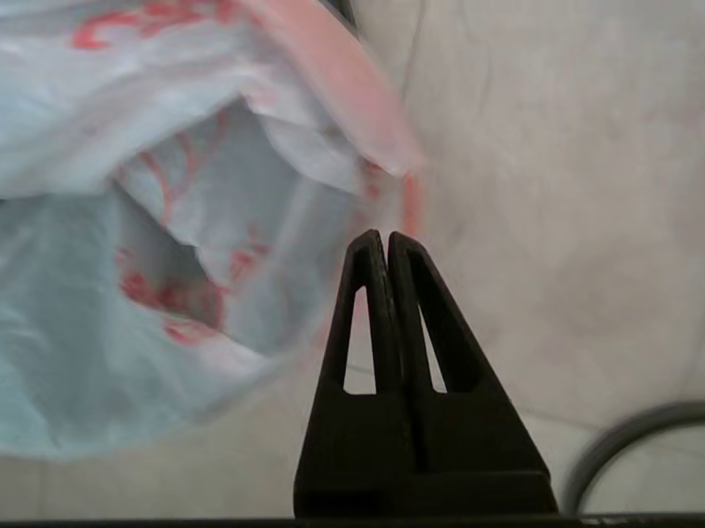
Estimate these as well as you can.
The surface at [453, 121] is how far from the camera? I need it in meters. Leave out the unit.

0.391

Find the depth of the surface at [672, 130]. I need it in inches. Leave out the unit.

14.5

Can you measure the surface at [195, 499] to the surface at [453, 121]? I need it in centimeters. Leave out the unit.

46.5

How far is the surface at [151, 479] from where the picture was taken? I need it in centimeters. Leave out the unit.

50.5

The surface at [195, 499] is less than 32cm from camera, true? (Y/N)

N

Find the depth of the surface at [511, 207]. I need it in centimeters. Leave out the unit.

40.0

